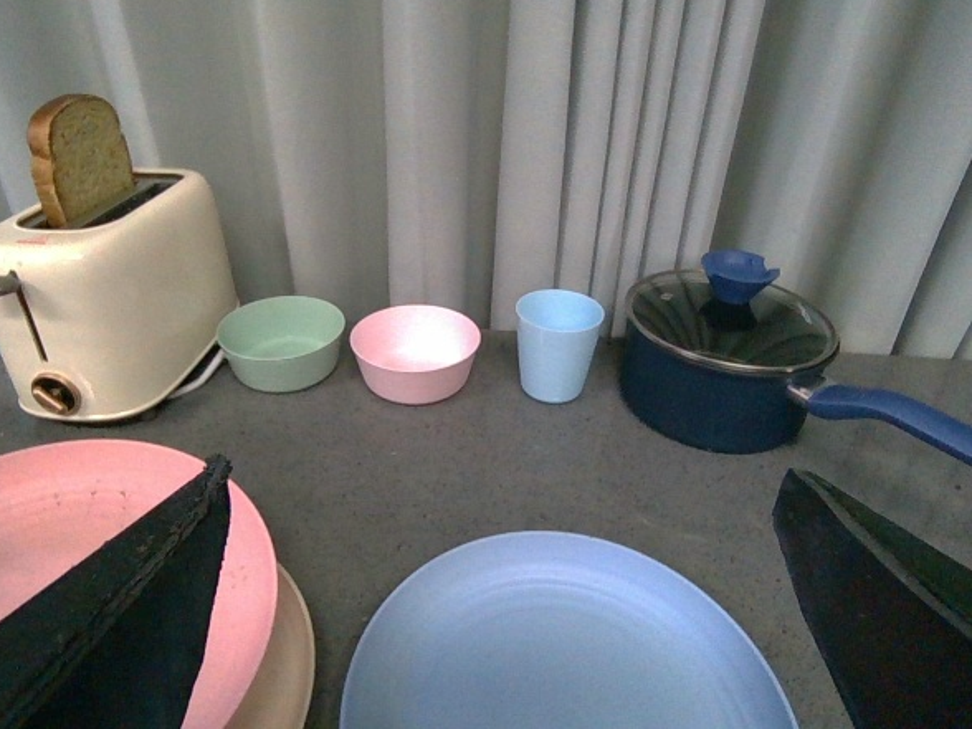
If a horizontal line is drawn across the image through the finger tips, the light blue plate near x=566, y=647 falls below it.
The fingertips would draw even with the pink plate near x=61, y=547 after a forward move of 20.8 centimetres.
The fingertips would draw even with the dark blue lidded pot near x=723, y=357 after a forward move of 34.6 centimetres.
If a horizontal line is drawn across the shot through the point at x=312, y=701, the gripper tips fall above it.
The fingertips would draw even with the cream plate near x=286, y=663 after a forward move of 14.0 centimetres.
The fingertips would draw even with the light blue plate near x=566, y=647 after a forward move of 16.2 centimetres.
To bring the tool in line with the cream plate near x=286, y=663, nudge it left.
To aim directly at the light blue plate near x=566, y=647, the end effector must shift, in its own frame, down.
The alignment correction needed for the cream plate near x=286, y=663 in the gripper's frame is 9.2 centimetres left and 25.4 centimetres down.
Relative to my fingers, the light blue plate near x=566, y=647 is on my right.
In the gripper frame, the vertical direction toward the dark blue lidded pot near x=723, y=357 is down.
